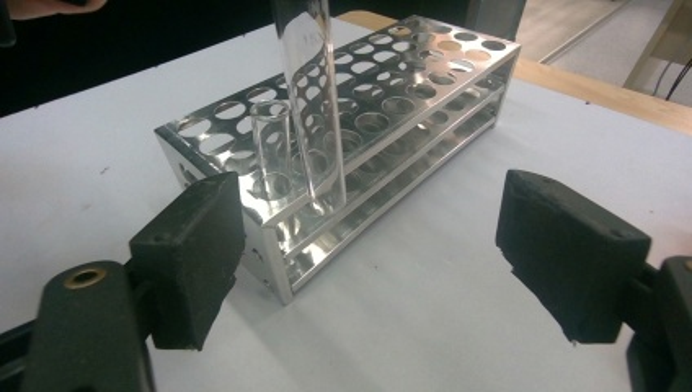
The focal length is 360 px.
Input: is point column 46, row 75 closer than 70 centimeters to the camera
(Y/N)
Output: Y
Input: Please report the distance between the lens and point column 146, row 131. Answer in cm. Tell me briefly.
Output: Point column 146, row 131 lies at roughly 32.3 centimeters from the camera.
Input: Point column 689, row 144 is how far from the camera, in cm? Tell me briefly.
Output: From the lens, point column 689, row 144 is about 29.6 centimeters away.
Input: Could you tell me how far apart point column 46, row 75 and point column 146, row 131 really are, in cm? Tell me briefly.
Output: The straight-line distance between point column 46, row 75 and point column 146, row 131 is 33.3 centimeters.
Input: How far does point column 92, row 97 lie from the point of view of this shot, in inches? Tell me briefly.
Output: In this image, the depth of point column 92, row 97 is roughly 14.5 inches.
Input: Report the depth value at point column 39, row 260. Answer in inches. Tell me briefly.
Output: The z-distance from the camera to point column 39, row 260 is 8.9 inches.
